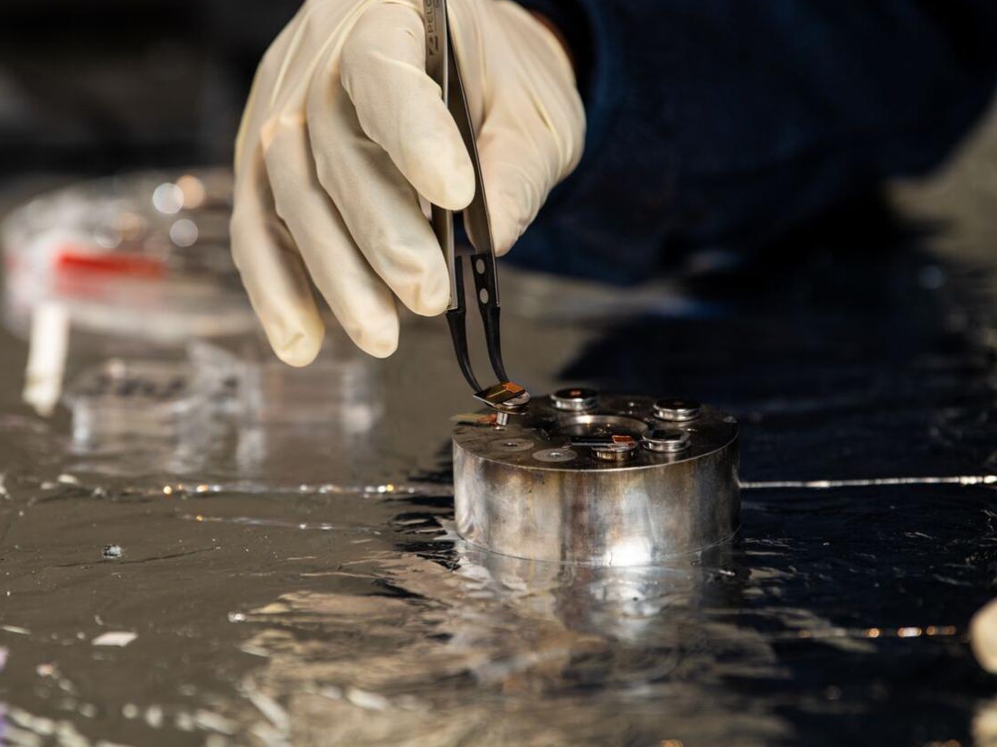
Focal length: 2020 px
**How wide must the gripper open to fit around the clear plastic dish at 129,257? Use cm. Digits only.**
9.7

**How wide must the gripper open to fit around the white latex glove at 387,153? Use cm. Digits only.**
9.5

**length the cylindrical metal puck at 598,480 please
Use cm. Digits only.**
7.7

